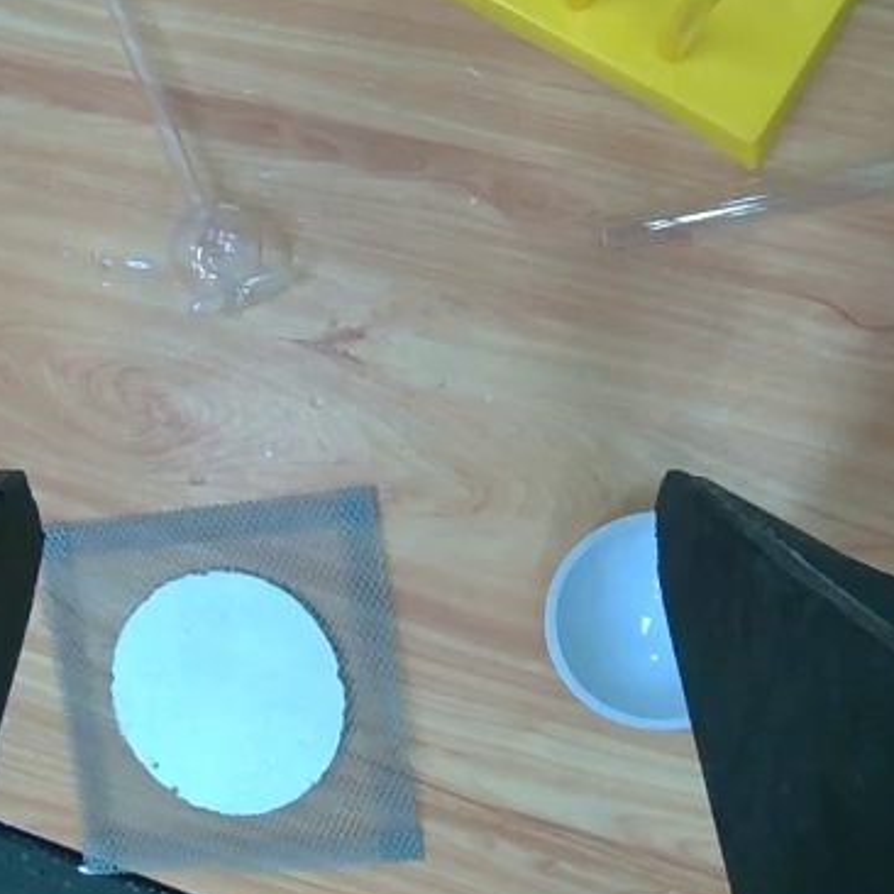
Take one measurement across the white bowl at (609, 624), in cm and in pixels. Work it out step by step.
Physical span: about 5.8 cm
Edges: (593, 532), (625, 725)
Span in pixels = sqrt((625 - 593)^2 + (725 - 532)^2) = 196 px
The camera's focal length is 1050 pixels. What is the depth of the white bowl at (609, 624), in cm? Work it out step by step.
Distance from the camera = focal length * physical span / span in pixels = 1050 * 5.8 / 196 = 31.1 cm
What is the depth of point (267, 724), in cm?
35.5
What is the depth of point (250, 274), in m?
0.35
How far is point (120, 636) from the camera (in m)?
0.37
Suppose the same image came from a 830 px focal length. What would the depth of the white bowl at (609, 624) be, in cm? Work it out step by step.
Distance from the camera = focal length * physical span / span in pixels = 830 * 5.8 / 196 = 24.6 cm
